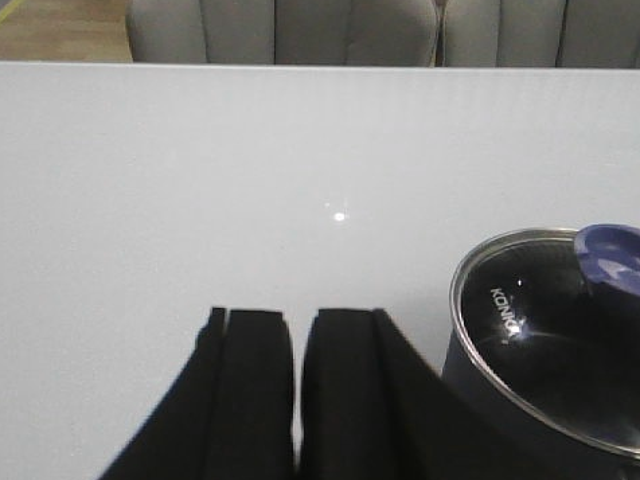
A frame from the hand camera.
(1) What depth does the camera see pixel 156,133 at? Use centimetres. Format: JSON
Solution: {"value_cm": 69.8}
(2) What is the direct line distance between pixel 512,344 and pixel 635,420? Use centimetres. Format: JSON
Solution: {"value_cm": 6.5}
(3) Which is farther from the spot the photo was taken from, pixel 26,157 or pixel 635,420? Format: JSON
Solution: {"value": "pixel 26,157"}
